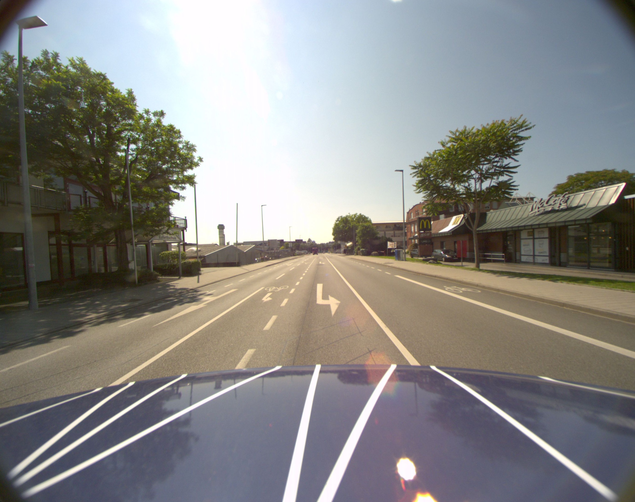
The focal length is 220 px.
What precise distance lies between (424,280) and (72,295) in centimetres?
1695

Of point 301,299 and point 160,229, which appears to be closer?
point 301,299

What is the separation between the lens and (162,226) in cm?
1381

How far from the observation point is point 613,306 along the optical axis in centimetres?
538

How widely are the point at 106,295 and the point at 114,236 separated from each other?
5871 mm

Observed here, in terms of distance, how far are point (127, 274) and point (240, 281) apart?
585 cm

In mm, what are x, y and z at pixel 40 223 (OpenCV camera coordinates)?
(-15111, -1597, 12098)

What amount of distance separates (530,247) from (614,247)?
5.35m

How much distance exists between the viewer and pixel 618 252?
13.7 m

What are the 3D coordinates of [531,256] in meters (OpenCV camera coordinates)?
(18.11, 0.24, 19.02)

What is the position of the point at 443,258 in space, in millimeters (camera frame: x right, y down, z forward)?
(14431, 611, 25721)

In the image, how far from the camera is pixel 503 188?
40.9 feet

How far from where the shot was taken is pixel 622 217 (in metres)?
13.4

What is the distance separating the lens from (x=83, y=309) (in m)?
7.58

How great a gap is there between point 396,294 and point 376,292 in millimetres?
732

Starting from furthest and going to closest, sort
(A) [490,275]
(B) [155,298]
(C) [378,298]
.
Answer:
(A) [490,275]
(B) [155,298]
(C) [378,298]

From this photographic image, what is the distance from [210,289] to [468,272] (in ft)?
45.9

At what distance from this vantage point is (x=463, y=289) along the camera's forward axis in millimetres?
8862

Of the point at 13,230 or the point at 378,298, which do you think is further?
the point at 13,230

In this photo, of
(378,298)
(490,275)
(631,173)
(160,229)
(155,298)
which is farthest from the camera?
(631,173)

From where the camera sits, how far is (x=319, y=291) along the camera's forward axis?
8.84 metres

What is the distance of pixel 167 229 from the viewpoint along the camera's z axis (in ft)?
47.5

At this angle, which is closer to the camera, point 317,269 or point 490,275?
point 490,275
